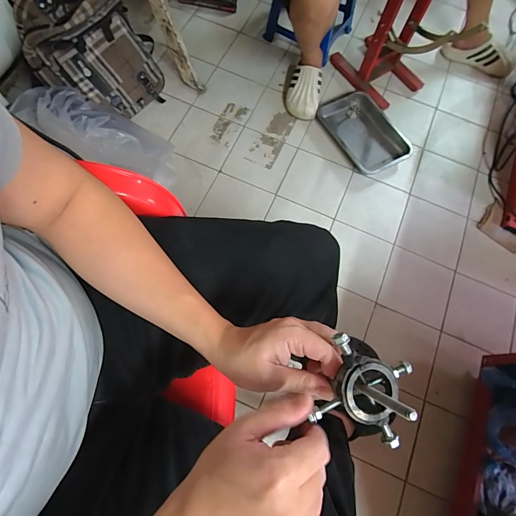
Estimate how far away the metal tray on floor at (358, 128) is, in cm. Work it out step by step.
Opposite edges: (335, 97), (391, 166)
True size ≈ 30.4 cm
Size in the image = √((391 - 335)² + (166 - 97)²) = 89 px
Focal length ≈ 330 px
Distance = focal length × true size / size in the image = 330 × 30.4 / 89 = 112.7 cm
